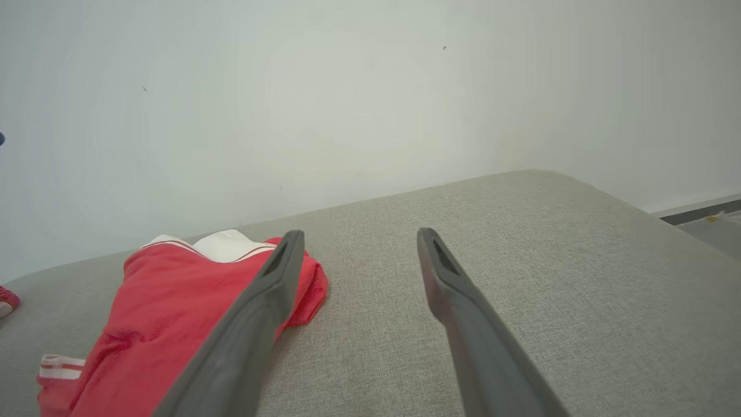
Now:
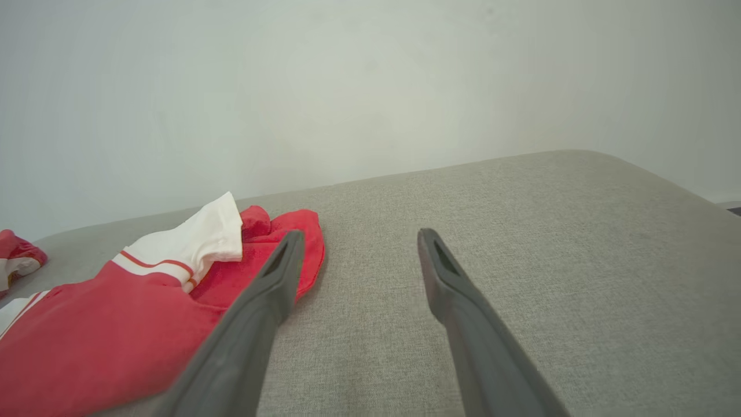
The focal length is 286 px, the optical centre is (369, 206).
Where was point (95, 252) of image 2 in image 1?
[69, 293]
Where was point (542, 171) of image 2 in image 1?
[497, 192]
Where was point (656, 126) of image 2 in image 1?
[606, 142]
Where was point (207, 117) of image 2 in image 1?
[181, 152]
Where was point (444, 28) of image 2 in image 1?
[404, 63]
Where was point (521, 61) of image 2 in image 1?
[477, 90]
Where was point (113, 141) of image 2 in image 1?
[86, 179]
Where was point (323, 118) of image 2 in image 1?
[295, 149]
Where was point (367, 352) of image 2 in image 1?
[330, 376]
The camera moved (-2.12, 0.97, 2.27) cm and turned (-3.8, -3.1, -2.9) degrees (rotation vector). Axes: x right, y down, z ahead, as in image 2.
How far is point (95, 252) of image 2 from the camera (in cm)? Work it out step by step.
Match in image 1: (69, 293)
Lens distortion: too large to triangulate
Depth ≈ 36.8 cm
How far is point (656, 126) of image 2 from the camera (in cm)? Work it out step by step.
Match in image 1: (606, 142)
Lens distortion: too large to triangulate
Depth ≈ 58.0 cm
